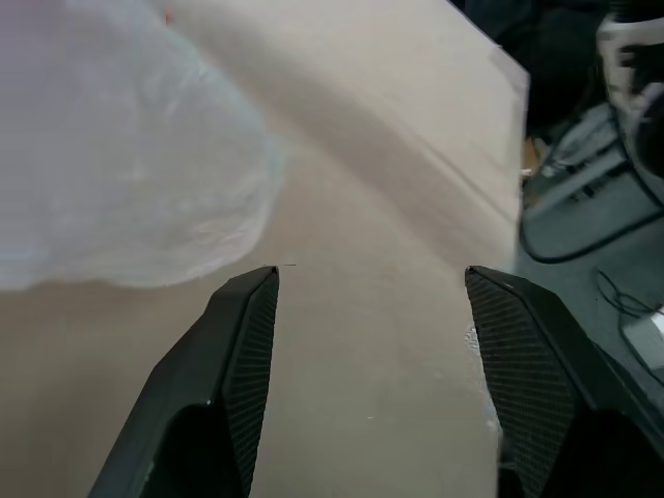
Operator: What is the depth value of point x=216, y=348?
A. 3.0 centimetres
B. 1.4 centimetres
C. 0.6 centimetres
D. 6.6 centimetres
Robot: D. 6.6 centimetres
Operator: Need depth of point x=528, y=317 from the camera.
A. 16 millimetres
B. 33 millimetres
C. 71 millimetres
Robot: C. 71 millimetres
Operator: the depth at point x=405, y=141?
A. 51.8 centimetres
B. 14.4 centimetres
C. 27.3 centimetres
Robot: C. 27.3 centimetres
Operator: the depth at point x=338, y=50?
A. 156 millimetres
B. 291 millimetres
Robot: B. 291 millimetres
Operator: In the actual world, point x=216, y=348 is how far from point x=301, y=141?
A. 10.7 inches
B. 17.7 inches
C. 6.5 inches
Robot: C. 6.5 inches
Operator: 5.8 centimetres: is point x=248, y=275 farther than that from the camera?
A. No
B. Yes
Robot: B. Yes
